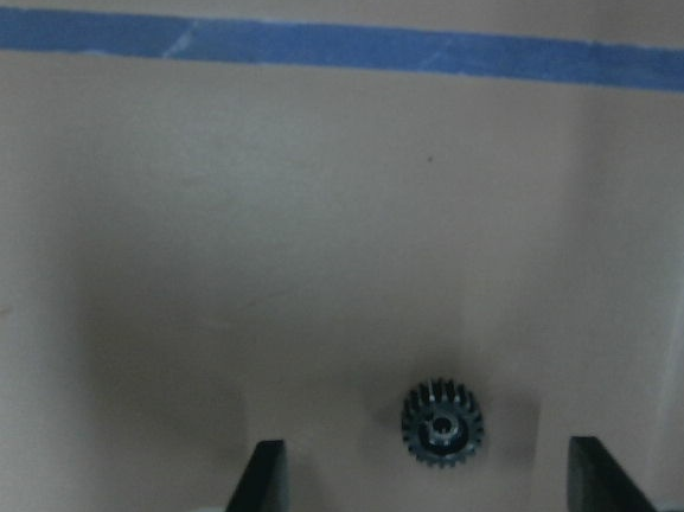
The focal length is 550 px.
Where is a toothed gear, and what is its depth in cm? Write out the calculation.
Pixel: (441, 423)
Opposite edges: (442, 379), (442, 466)
Size in pixels = 466 − 379 = 87 px
Physical size ≈ 2.3 cm
Distance = focal length × physical size ÷ size in pixels = 550 × 2.3 ÷ 87 = 14.5 cm
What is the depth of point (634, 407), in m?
0.154
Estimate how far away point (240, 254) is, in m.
0.146
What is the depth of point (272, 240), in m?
0.145
